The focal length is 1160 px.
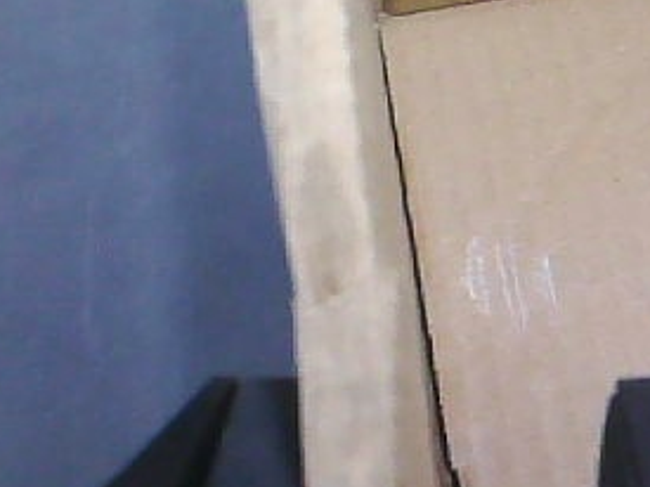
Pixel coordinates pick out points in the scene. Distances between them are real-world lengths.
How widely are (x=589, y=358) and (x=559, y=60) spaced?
8.5 cm

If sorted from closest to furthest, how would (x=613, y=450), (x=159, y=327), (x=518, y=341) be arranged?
(x=613, y=450) < (x=518, y=341) < (x=159, y=327)

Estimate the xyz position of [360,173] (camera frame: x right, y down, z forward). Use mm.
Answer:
(3, -6, 107)

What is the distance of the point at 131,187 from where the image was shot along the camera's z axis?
509 millimetres

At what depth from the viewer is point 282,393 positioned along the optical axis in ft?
0.340

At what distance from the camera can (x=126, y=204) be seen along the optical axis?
20.02 inches

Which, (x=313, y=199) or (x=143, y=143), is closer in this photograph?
(x=313, y=199)

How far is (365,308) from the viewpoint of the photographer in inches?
3.77

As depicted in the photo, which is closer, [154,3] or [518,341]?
[518,341]

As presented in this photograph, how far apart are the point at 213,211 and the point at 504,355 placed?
19.7 cm

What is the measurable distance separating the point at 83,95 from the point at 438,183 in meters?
0.283

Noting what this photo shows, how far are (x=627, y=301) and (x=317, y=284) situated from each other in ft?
0.658

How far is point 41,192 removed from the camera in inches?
21.07

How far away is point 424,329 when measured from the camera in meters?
0.290

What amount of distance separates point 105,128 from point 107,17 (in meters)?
0.064

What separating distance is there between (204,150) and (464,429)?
8.96 inches

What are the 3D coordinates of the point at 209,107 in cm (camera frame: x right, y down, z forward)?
(-4.7, -5.6, 48.1)

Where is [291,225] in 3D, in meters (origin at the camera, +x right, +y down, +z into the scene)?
(-0.003, -0.002, 0.102)

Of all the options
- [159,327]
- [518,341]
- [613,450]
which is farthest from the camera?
[159,327]

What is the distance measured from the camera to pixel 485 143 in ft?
1.013

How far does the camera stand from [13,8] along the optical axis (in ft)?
1.936

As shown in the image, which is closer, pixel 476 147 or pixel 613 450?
pixel 613 450

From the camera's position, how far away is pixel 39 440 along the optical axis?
1.578ft
